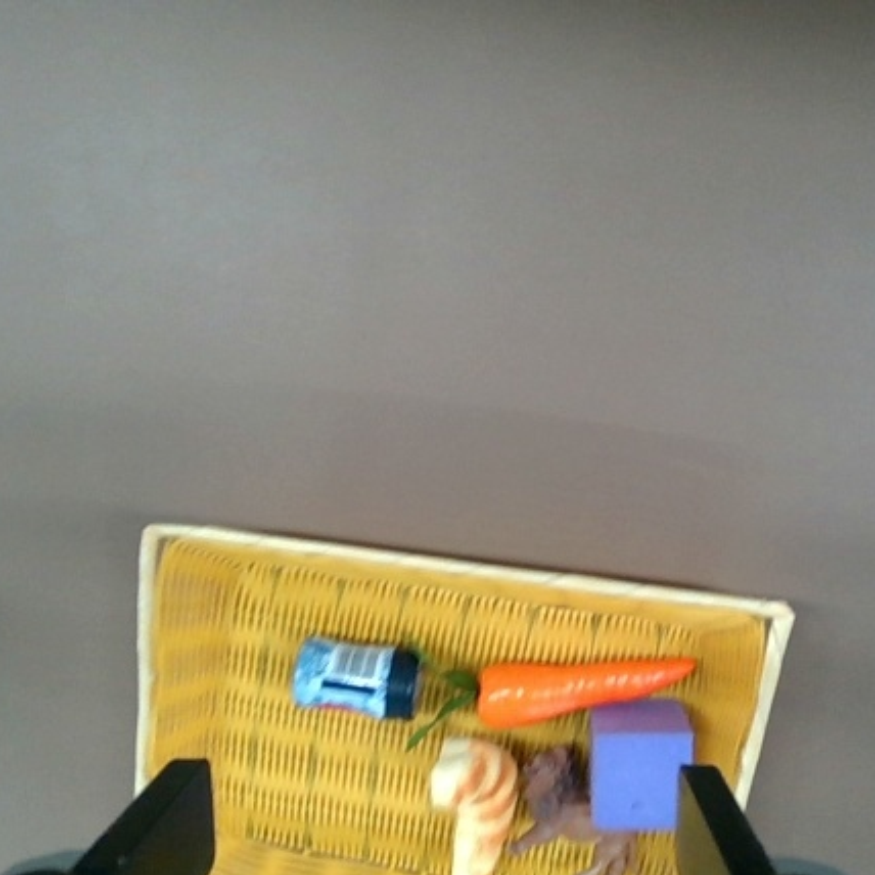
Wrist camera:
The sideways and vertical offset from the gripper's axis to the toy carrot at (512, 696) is 18 mm right and 106 mm down.
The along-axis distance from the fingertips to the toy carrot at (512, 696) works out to 324 mm.
